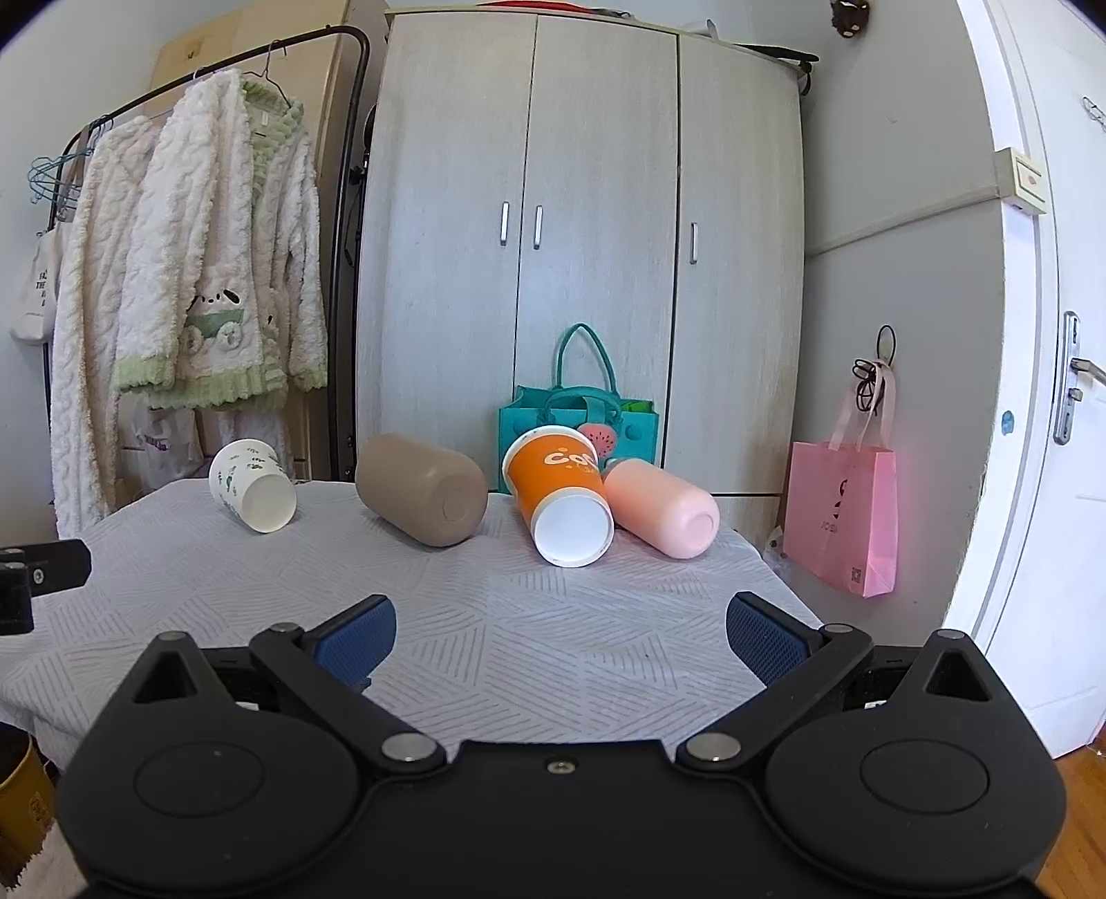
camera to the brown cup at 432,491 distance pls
36.5 cm.
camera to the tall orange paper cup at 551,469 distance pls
40.3 cm.
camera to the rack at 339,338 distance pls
112.9 cm.
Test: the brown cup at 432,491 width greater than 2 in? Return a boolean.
True
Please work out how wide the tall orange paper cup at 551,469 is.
6.6 cm.
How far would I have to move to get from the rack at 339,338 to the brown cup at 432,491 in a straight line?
94.5 cm.
